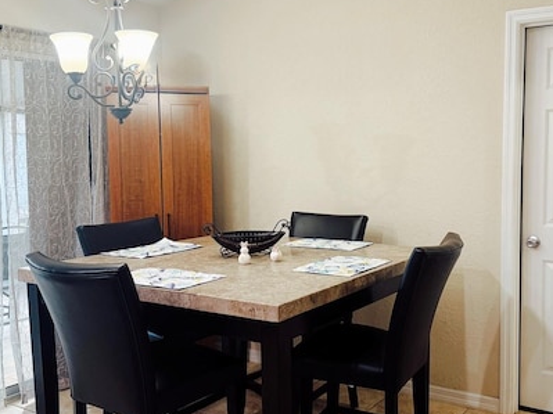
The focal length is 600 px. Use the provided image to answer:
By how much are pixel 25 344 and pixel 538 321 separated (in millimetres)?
2789

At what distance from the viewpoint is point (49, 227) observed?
3553 millimetres

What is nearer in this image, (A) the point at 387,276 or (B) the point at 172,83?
(A) the point at 387,276

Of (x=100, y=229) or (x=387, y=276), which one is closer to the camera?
(x=387, y=276)

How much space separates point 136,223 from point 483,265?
1810mm

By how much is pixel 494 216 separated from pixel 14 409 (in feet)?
9.07

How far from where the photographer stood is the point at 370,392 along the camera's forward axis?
11.2 ft

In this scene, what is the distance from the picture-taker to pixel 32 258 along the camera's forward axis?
207cm

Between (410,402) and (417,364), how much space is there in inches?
43.0

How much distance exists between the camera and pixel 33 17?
3.47 m

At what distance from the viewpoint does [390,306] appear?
3.45m

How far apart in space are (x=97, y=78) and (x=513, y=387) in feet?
9.55

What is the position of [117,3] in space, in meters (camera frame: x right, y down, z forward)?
(-0.63, -0.81, 2.44)

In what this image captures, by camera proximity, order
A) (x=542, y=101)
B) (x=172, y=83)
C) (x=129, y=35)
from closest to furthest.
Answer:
(x=129, y=35) < (x=542, y=101) < (x=172, y=83)

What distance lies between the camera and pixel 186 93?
12.4 ft

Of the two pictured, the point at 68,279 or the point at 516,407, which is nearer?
the point at 68,279

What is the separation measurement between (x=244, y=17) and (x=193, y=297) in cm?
240

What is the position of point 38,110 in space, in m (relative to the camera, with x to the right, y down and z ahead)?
(-1.32, -0.54, 3.46)

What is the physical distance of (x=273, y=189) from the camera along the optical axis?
3.84 m

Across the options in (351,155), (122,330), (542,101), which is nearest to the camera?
(122,330)

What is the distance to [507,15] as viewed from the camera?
2.89m

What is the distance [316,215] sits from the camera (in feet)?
11.1

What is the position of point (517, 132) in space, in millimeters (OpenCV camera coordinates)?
(1194, -370, 2916)
